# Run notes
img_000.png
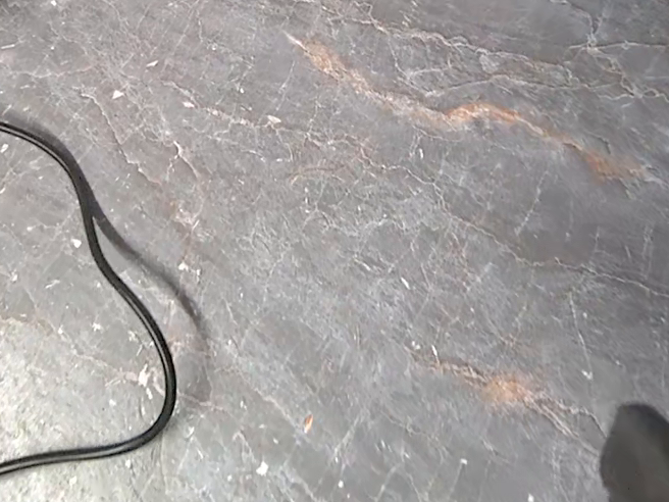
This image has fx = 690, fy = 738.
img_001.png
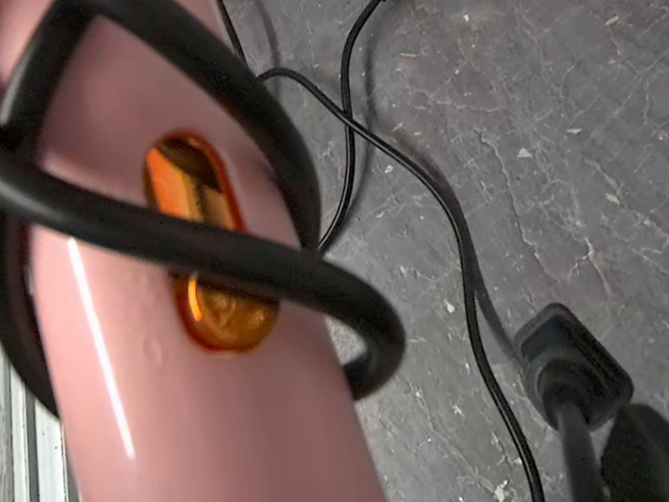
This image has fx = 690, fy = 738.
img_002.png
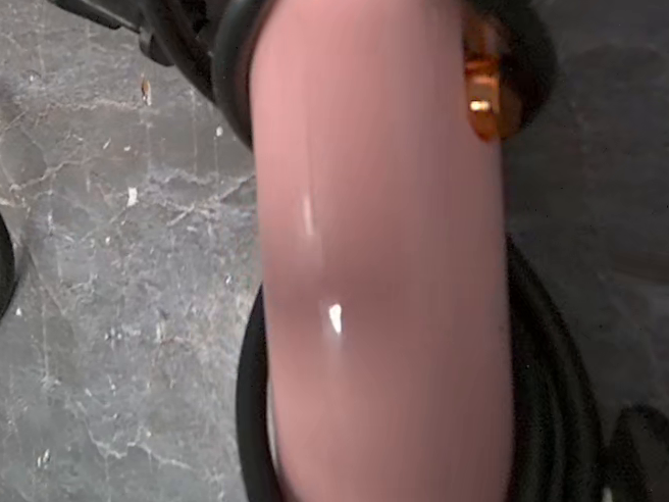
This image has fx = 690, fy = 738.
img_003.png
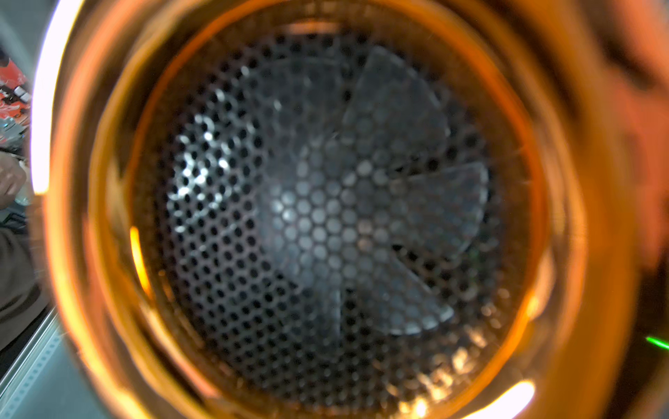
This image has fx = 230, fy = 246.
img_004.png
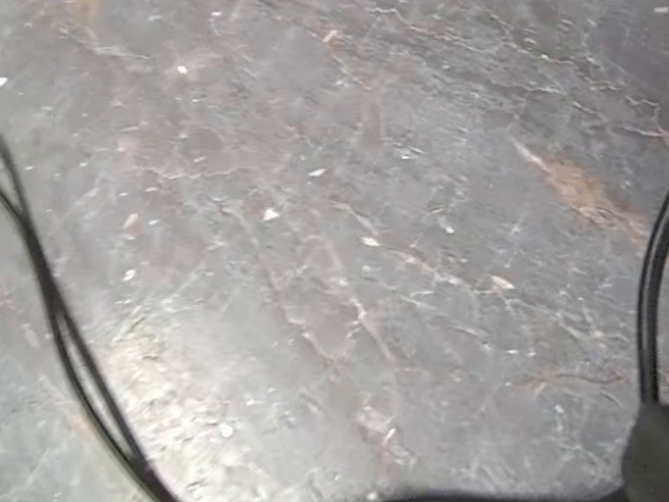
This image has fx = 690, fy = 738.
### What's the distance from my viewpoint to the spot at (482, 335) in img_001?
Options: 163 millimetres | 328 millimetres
328 millimetres

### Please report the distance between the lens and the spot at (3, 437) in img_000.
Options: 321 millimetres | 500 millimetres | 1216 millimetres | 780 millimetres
321 millimetres

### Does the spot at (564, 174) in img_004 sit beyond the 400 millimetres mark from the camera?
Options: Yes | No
No

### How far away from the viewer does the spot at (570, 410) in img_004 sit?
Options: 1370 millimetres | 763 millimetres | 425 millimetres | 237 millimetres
237 millimetres

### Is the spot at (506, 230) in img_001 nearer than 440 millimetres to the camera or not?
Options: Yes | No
Yes

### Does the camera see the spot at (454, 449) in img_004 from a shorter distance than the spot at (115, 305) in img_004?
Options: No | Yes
Yes

